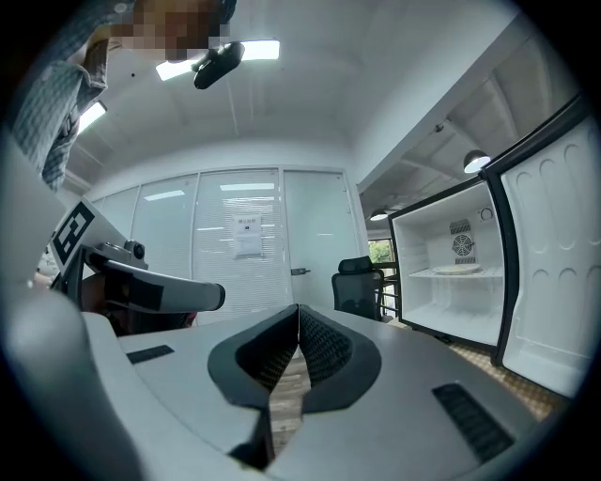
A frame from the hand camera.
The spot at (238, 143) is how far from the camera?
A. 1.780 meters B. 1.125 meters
A.
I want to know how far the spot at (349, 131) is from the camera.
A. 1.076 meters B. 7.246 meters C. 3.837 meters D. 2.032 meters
D.
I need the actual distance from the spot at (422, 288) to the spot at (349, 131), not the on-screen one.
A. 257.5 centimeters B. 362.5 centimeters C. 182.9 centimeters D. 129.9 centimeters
A.
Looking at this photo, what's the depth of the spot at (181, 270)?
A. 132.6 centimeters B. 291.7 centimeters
A.
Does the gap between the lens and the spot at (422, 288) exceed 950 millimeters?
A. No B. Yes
A.
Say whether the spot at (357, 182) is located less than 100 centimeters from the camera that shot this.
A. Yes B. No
B.
